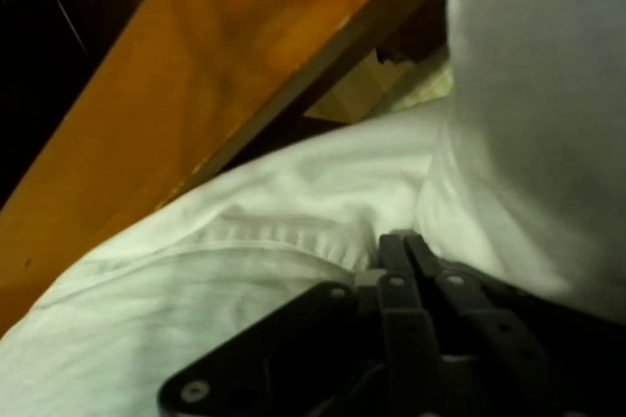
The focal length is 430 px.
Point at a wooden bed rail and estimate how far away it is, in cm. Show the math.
Location: (146, 116)
Opposite edges: (107, 54), (204, 180)
Apparent span = sqrt((204 - 107)^2 + (180 - 54)^2) = 159 px
Physical span ≈ 6.6 cm
Depth = focal length * physical span / apparent span = 430 * 6.6 / 159 = 17.8 cm
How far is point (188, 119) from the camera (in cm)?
15.8
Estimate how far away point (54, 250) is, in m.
0.21
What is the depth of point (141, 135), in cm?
17.1
